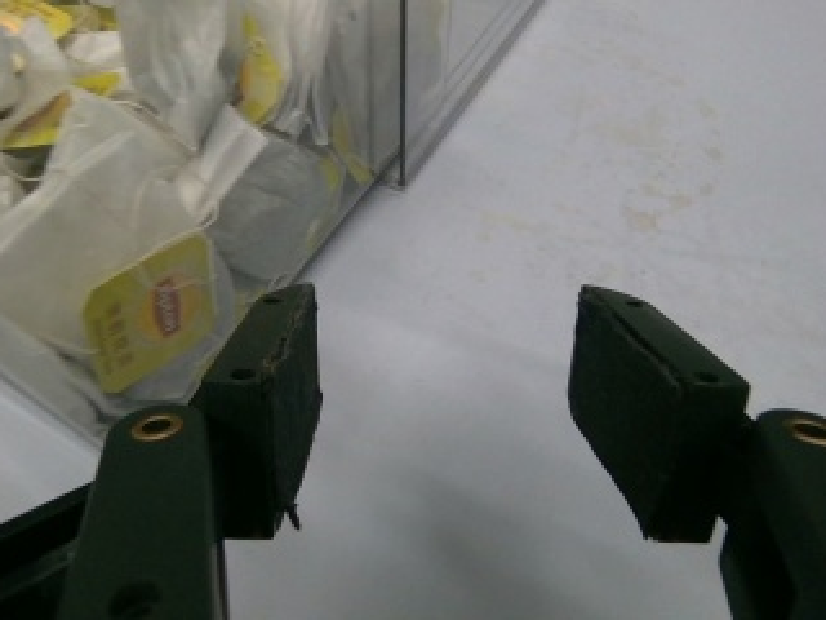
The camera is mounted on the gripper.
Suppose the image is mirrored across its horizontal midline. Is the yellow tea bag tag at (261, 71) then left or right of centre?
Left
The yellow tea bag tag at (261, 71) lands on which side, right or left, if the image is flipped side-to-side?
Right
